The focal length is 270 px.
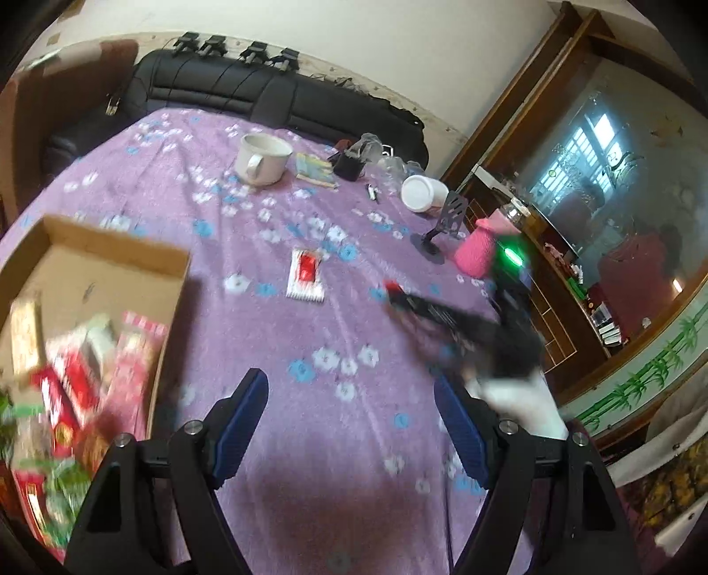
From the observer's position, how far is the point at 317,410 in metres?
0.21

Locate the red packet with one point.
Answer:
(391,286)

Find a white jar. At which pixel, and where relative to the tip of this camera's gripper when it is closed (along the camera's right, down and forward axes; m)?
[423,193], offset (0.158, -0.265, 0.415)

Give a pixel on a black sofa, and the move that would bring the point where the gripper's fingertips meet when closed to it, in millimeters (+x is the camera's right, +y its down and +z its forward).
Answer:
[266,89], offset (-418, -1075, 873)

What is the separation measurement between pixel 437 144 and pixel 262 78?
1219 mm

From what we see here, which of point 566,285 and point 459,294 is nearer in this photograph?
point 459,294

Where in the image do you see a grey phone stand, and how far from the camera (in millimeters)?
(451, 212), 454 millimeters

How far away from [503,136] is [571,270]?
83.3cm

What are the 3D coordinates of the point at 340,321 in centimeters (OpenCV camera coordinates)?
(-1.1, 2.4, 28.8)

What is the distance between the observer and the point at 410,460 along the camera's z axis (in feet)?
0.71

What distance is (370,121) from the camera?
1.27 meters

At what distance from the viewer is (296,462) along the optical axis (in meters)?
0.18

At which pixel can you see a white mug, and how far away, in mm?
[263,159], 336 mm

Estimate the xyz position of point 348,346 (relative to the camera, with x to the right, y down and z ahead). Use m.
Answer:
(-0.002, 0.049, 0.273)

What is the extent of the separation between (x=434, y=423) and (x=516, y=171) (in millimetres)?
1581

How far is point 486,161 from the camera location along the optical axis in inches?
48.78

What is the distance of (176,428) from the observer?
14.8 centimetres

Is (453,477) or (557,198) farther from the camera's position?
(557,198)

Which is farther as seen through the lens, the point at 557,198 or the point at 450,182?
the point at 450,182

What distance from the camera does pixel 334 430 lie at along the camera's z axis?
20.9 cm

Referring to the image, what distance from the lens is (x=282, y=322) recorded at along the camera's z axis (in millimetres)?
254

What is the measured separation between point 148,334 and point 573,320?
3.728ft

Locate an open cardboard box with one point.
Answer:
[111,261]
